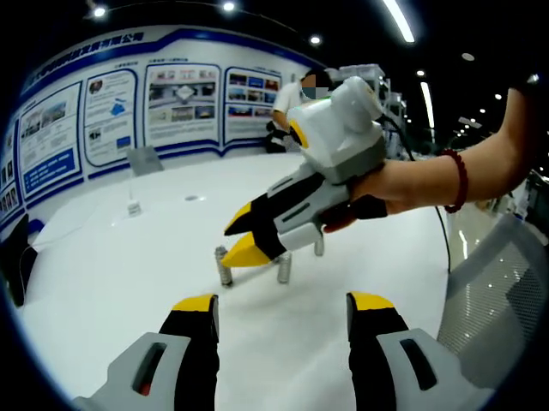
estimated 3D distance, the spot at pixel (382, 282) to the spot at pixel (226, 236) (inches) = 11
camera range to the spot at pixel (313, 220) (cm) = 14
